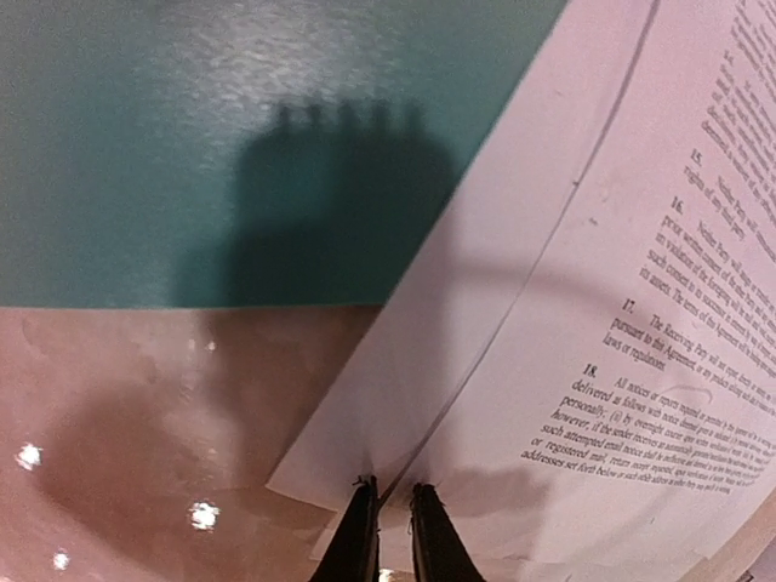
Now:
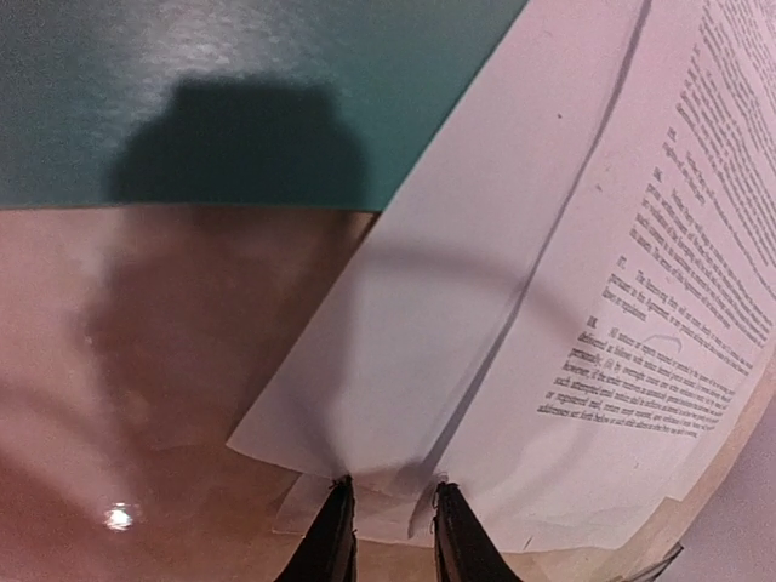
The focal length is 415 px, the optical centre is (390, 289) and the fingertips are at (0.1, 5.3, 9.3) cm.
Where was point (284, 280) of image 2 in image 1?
[312, 361]
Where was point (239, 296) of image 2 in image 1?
[276, 375]
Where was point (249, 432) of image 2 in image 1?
[285, 474]
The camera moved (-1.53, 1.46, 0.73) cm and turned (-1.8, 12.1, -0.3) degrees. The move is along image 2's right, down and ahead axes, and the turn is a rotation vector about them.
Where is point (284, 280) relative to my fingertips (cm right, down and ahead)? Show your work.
Same point in image 1: (312, 361)
Lens distortion: small
With the camera's turn undone = (312, 361) rotated by (1.8, -12.1, 0.3) degrees = (216, 351)
Shift in y = 351 - 280 = 71 px
Pixels from centre = 351 - 289 = 62 px
Depth = (focal length · move down - pixels from centre · move ahead) / shift = (415 · 1.46 - 62 · 0.73) / 71 = (605.9 - 45.26) / 71 = 560.64 / 71 = 7.9 cm
Right of the camera = (x - centre x) · depth / focal length = (284 - 390) · 7.9 / 415 = -2.0 cm
Down from the camera = (y - centre y) · depth / focal length = (280 - 289) · 7.9 / 415 = -0.2 cm
Offset = (right, down, depth) - fingertips = (-2.0, -0.2, 7.9) - (0.1, 5.3, 9.3) = (-2.1, -5.5, -1.4) cm
Between the fingers? no
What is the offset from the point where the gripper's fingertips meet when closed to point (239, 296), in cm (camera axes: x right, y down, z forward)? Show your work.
Same point in image 1: (276, 375)
Lens distortion: small
With the camera's turn undone = (276, 375) rotated by (1.8, -12.1, 0.3) degrees = (175, 367)
Shift in y = 367 - 296 = 71 px
Pixels from centre = 367 - 289 = 78 px
Depth = (focal length · move down - pixels from centre · move ahead) / shift = (415 · 1.46 - 78 · 0.73) / 71 = (605.9 - 56.94) / 71 = 548.96 / 71 = 7.7 cm
Right of the camera = (x - centre x) · depth / focal length = (239 - 390) · 7.7 / 415 = -2.8 cm
Down from the camera = (y - centre y) · depth / focal length = (296 - 289) · 7.7 / 415 = 0.1 cm
Offset = (right, down, depth) - fingertips = (-2.8, 0.1, 7.7) - (0.1, 5.3, 9.3) = (-2.9, -5.2, -1.6) cm
Between the fingers? no
